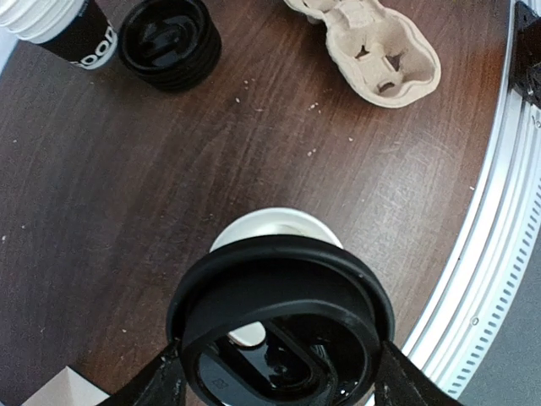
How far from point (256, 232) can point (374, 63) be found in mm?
231

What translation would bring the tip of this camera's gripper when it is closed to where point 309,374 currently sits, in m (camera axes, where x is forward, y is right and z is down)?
(0.002, 0.011, 0.008)

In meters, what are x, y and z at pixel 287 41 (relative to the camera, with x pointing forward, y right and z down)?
(0.270, 0.010, -0.183)

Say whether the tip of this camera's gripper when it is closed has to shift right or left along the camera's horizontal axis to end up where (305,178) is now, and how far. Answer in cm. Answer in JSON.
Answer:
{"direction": "right", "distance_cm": 2.5}

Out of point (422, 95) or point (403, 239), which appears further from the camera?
point (403, 239)

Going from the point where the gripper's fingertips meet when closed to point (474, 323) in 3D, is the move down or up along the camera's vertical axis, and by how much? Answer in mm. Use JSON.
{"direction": "down", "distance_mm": 80}

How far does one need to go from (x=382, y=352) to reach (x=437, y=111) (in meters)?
0.282

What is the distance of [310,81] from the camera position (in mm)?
270

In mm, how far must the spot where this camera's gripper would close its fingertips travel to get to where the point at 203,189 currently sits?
207

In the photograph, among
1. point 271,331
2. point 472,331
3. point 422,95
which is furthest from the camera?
point 472,331

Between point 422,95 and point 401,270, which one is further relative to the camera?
point 401,270

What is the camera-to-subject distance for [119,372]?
27.3cm

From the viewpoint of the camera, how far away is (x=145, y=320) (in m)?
0.273

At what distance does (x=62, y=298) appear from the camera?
0.898 ft

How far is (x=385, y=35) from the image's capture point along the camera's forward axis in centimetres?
24.6

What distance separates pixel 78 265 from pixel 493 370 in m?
0.544

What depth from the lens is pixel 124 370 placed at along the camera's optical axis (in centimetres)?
27.3

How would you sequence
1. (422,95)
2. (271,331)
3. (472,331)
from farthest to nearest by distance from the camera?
(472,331) → (422,95) → (271,331)

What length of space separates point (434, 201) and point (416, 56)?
0.153m

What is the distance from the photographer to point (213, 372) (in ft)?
0.290

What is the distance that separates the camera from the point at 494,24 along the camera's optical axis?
0.267 meters

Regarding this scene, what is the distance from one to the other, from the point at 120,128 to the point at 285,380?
11.59 inches

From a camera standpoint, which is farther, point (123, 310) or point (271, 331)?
point (123, 310)

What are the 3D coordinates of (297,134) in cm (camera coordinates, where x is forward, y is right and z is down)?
(27.0, 1.8, -7.5)

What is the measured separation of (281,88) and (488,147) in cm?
24.9

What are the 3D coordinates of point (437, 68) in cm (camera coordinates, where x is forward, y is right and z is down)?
(22.5, 15.6, -13.9)

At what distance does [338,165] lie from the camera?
0.270m
